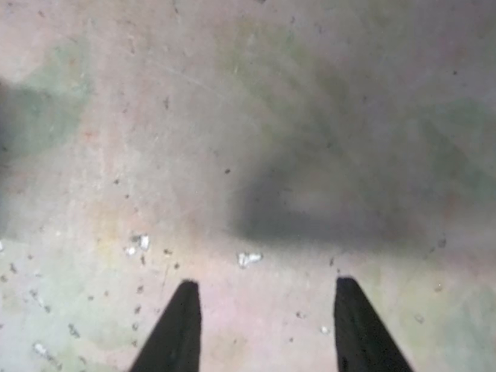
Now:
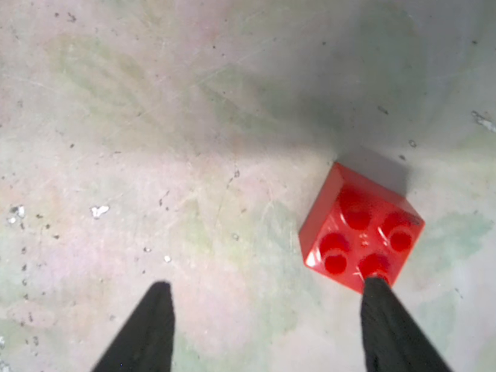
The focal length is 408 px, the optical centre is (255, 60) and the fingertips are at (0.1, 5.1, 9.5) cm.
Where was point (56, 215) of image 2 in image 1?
[190, 254]
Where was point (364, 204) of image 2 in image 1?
out of view
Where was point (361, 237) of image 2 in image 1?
out of view
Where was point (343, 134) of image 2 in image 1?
out of view
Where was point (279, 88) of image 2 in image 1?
out of view
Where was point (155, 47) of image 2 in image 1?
[371, 58]
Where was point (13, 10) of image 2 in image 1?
out of view
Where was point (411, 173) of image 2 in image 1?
out of view
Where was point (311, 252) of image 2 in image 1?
out of view
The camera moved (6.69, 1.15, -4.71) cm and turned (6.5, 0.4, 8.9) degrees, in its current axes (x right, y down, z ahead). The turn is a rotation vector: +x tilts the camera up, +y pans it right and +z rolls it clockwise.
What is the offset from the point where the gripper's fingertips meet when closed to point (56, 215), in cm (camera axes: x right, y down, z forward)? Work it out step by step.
Same point in image 1: (190, 254)
Lens distortion: small
With the camera's turn undone = (190, 254) rotated by (-6.5, -0.4, -8.9) degrees = (219, 323)
Shift in x = 219 - 56 = 163 px
Pixels from centre = 219 - 255 = -36 px
Depth = (focal length * move right - pixels from centre * move ahead) / shift = (408 * 6.69 - (-36) * (-4.71)) / 163 = (2729.52 - 169.56) / 163 = 2559.96 / 163 = 15.7 cm
Right of the camera ~ -7.7 cm
Down from the camera ~ 5.6 cm
Offset = (right, down, depth) - fingertips = (-7.7, 5.6, 15.7) - (0.1, 5.1, 9.5) = (-7.8, 0.5, 6.2) cm
Is that point where the fingertips would close? no
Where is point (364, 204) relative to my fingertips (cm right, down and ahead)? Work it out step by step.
Same point in image 1: out of view, so can't triangulate
Depth by eye ~ 13.8 cm
Right of the camera ~ 3.7 cm
Down from the camera ~ 4.5 cm
Offset = (right, down, depth) - fingertips = (3.7, 4.5, 13.8) - (0.1, 5.1, 9.5) = (3.6, -0.6, 4.3) cm
Is that point where the fingertips would close? no
